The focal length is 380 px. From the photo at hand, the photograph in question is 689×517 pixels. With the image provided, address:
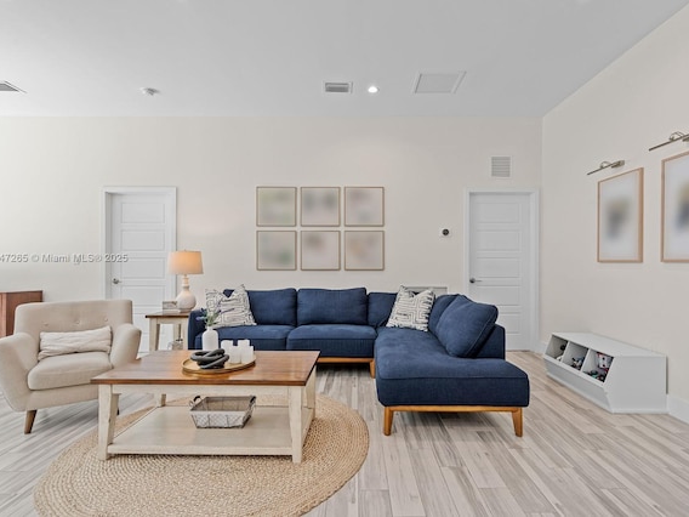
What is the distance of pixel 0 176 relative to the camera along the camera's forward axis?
15.9 ft

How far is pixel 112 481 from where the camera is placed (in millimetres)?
1979

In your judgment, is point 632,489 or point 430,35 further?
point 430,35

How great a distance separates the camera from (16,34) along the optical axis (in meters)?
3.18

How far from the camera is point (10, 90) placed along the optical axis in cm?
419

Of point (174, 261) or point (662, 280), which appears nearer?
point (662, 280)

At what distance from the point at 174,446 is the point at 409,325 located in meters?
2.46

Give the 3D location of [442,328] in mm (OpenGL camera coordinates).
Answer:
(871, -618, -3323)

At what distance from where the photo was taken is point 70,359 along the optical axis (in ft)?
9.23

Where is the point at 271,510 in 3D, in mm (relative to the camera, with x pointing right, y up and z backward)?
(-328, -1135, -1724)

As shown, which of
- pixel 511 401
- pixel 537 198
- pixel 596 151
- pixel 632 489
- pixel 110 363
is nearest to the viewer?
pixel 632 489

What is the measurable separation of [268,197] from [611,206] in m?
3.74

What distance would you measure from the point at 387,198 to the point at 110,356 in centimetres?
333

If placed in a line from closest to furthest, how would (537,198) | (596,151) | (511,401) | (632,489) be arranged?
(632,489), (511,401), (596,151), (537,198)

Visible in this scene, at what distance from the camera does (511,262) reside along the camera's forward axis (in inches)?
189

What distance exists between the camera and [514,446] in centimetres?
232

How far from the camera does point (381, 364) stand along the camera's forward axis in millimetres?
2698

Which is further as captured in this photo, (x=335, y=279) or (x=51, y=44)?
(x=335, y=279)

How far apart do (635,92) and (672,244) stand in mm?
1373

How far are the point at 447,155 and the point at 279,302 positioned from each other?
276 cm

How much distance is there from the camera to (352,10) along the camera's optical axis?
9.05 ft

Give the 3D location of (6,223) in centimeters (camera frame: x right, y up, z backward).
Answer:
(-416, 43, -486)

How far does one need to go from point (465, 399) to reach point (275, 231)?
10.4 feet
